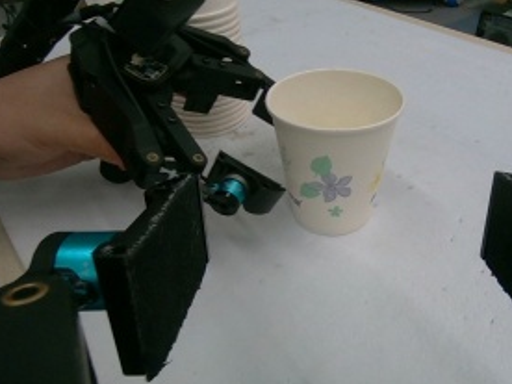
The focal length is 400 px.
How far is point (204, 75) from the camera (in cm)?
24.9
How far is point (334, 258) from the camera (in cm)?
23.8
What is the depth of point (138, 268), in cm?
7.3
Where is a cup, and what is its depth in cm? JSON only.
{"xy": [334, 106], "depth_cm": 24.7}
